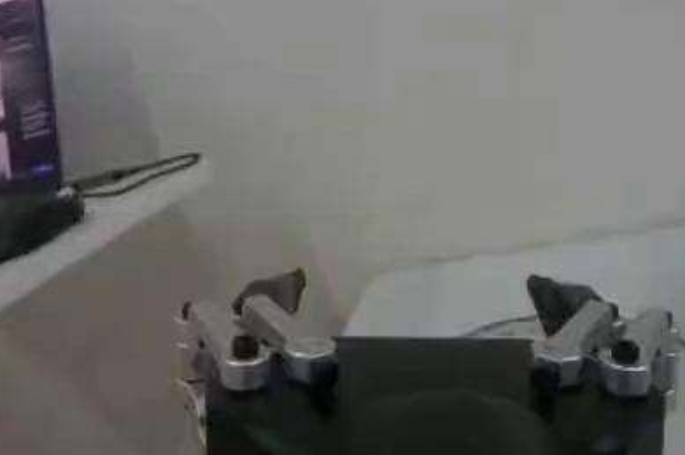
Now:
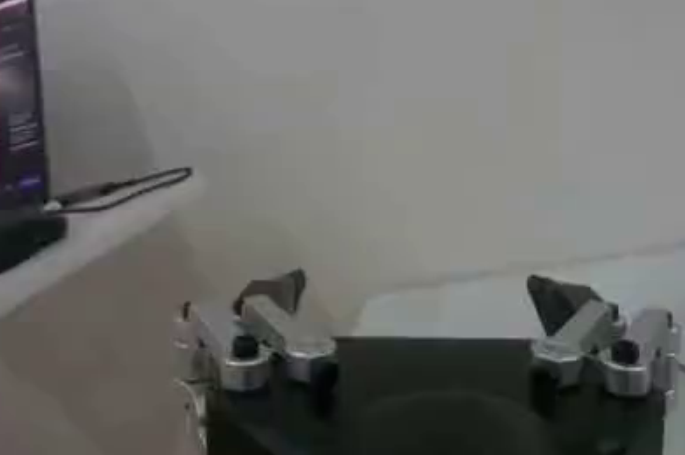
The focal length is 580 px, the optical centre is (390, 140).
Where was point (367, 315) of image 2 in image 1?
[367, 301]
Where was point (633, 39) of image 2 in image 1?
[628, 24]
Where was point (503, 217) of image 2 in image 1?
[502, 199]
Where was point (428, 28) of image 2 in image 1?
[428, 16]
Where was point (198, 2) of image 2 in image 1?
out of view
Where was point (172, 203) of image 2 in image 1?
[182, 188]
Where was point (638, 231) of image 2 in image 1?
[633, 212]
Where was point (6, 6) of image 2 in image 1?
out of view
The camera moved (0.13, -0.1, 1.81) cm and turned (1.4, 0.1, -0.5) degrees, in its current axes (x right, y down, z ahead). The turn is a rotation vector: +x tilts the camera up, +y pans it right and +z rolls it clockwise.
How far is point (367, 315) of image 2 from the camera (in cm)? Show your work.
Match in image 1: (367, 301)
Lens distortion: small
Corrected for the turn = (367, 301) rotated by (-1.4, -0.1, 0.5) degrees = (364, 316)
Parallax in x = 364 - 367 = -3 px, too small to triangulate
Estimated depth ≈ 68.4 cm
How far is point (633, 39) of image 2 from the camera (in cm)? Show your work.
Match in image 1: (628, 24)
Lens distortion: small
Corrected for the turn = (628, 24) rotated by (-1.4, -0.1, 0.5) degrees = (627, 41)
Parallax in x = 627 - 633 = -6 px, too small to triangulate
Estimated depth ≈ 61.8 cm
